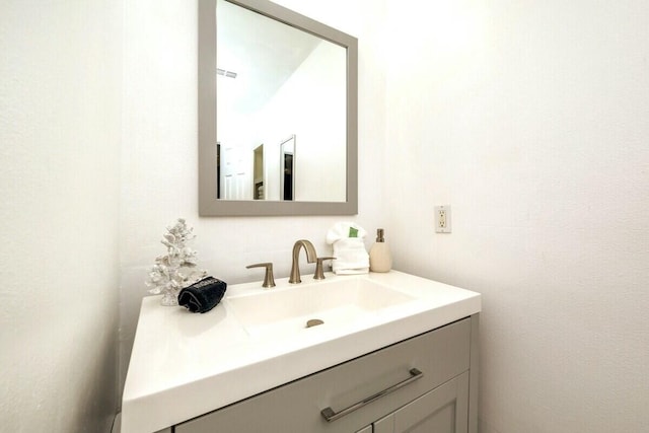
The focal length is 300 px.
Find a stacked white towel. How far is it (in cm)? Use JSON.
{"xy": [348, 248], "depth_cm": 106.8}
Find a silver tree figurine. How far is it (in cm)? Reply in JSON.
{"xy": [174, 265], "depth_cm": 76.3}
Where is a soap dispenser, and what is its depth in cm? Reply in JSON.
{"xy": [380, 255], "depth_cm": 108.3}
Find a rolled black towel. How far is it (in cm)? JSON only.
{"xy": [203, 294], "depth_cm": 70.0}
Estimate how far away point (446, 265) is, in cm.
101.3
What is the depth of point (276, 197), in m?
1.017
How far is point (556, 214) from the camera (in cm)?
75.7
